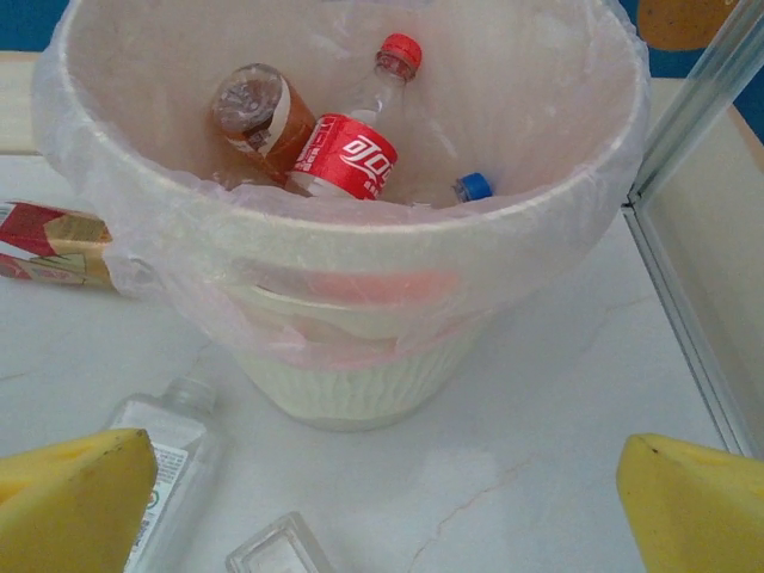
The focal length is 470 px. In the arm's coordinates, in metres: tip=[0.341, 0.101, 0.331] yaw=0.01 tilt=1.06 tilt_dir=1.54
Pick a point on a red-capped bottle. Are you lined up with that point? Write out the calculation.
Red-capped bottle: pixel (349, 158)
Spot straight below the gripper: (349, 562)
Gap right in the image ≈ -0.015 m
Gap up in the image ≈ 0.213 m
Image right, in the arm's axes = (cos(yaw), sin(yaw)) = (cos(0.01), sin(0.01)) = (1.000, 0.010)
Image up, in the arm's axes = (-sin(yaw), cos(yaw)) = (-0.010, 1.000)
Move = gap right * image right + gap up * image up = -0.015 * (1.000, 0.010) + 0.213 * (-0.010, 1.000) = (-0.017, 0.213) m
New position = tip + move = (0.341, 0.101) + (-0.017, 0.213) = (0.324, 0.314) m
Length of the move = sqrt((-0.017)^2 + 0.213^2) = 0.214 m
Lined up (within 0.02 m)? 0.214 >= 0.02, so no
